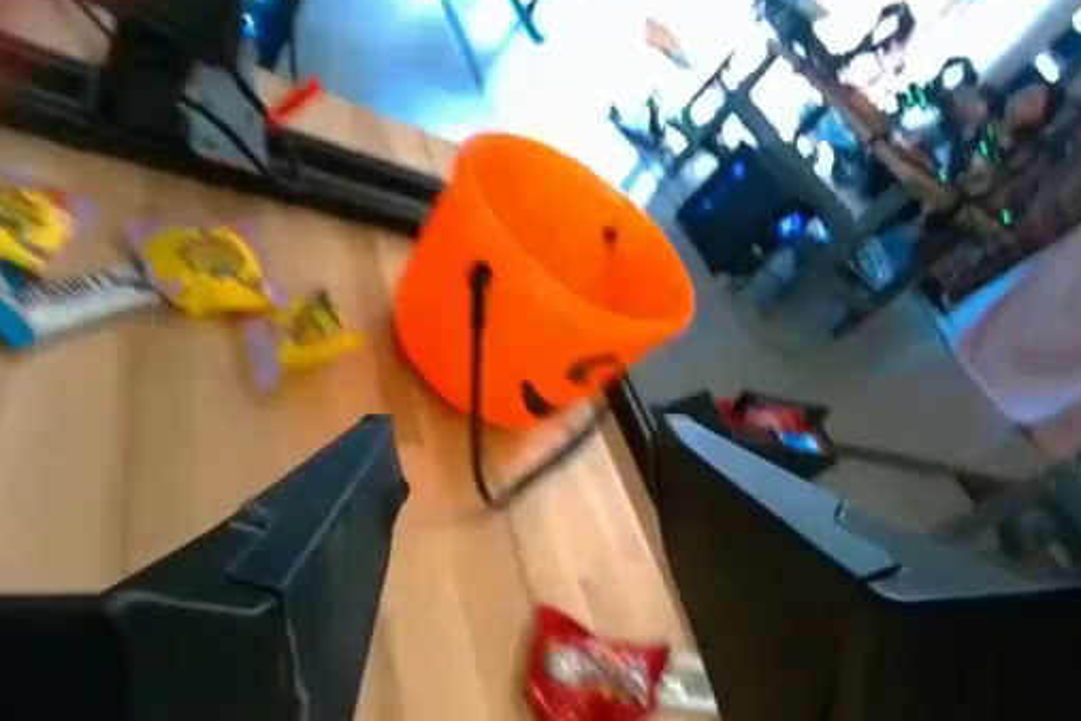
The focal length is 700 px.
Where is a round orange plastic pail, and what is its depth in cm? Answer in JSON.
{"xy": [540, 274], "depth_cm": 35.8}
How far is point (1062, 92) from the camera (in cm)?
360.8
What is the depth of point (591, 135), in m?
3.718
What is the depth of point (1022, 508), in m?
2.470
